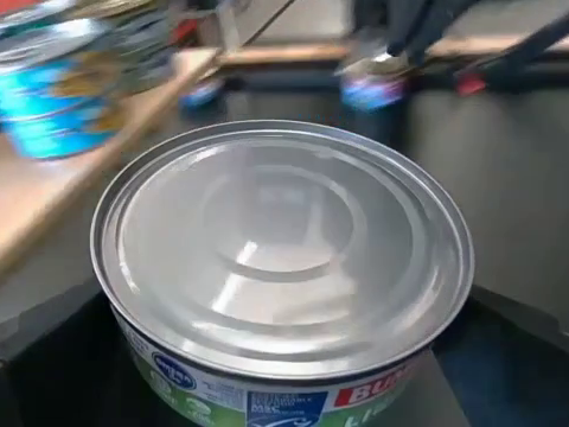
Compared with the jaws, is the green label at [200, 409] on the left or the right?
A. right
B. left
B. left
